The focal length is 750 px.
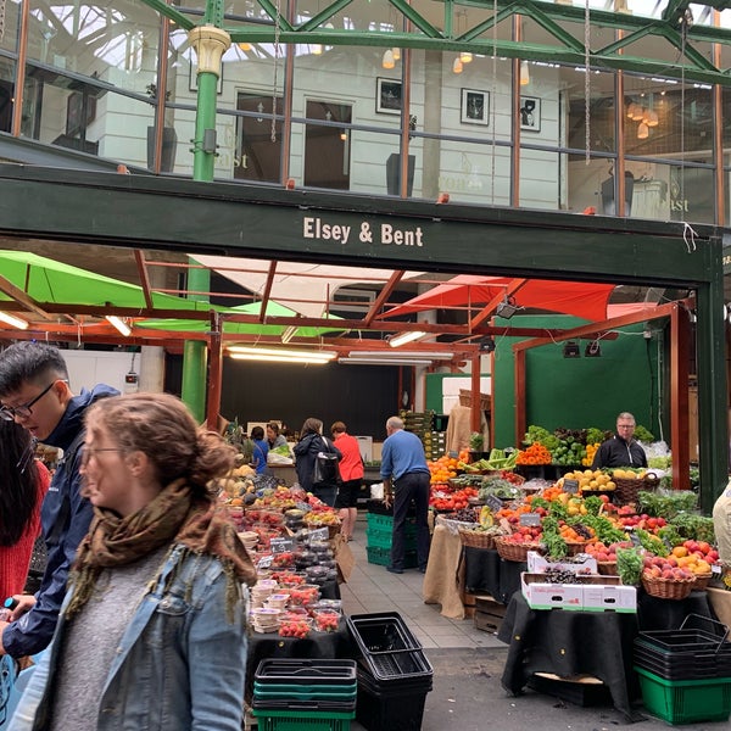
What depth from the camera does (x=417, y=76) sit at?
15.7 meters

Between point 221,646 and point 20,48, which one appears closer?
point 221,646

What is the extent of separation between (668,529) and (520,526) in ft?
4.12

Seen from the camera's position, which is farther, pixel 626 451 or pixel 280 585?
pixel 626 451

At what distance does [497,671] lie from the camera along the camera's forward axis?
5762 millimetres

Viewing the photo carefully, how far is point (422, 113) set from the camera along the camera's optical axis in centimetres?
1559

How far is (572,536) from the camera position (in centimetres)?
638

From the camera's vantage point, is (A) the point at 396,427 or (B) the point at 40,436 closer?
(B) the point at 40,436

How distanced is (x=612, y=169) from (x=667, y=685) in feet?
42.3

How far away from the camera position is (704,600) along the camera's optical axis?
211 inches

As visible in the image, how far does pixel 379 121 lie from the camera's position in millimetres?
15289

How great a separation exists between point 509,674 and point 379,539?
5024mm

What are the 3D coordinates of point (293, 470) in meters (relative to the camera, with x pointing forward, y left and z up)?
(14.22, 1.38, -2.00)

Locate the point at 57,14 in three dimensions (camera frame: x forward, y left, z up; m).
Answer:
(12.86, 5.29, 6.04)

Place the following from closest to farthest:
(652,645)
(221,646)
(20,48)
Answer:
(221,646), (652,645), (20,48)

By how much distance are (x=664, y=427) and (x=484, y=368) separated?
5.11 metres

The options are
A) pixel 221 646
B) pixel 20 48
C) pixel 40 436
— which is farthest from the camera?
pixel 20 48

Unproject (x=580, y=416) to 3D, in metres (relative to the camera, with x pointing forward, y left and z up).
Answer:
(13.97, -4.01, -0.94)

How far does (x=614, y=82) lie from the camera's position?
15898 millimetres

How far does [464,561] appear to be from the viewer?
7410mm

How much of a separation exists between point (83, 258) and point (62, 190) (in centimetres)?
1011

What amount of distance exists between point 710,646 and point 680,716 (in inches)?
19.5

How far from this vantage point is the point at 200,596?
152cm
